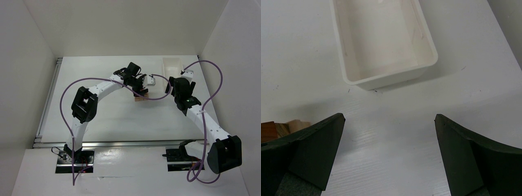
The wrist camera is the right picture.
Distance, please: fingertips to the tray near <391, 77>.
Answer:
~0.121 m
